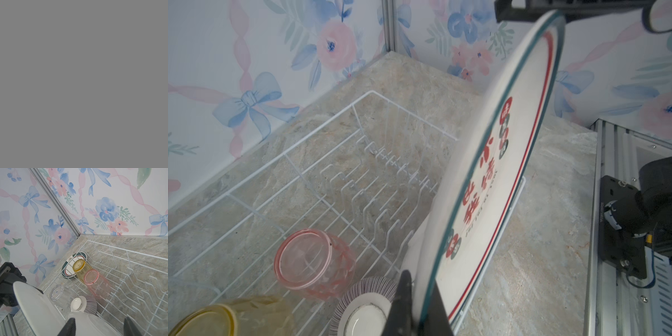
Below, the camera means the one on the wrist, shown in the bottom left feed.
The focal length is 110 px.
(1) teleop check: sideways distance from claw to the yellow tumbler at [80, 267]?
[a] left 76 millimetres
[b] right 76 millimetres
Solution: a
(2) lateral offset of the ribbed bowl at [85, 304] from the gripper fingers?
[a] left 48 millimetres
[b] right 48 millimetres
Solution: a
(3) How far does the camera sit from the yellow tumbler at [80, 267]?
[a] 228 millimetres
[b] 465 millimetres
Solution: b
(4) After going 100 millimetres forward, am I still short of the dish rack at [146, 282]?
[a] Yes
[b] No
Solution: a
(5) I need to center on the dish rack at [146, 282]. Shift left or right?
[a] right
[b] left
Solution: a
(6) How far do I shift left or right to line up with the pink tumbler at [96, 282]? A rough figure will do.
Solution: left 6 millimetres
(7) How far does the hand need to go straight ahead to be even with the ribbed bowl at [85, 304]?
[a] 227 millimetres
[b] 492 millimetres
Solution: a
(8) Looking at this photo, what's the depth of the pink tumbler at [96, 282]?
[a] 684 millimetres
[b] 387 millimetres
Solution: b
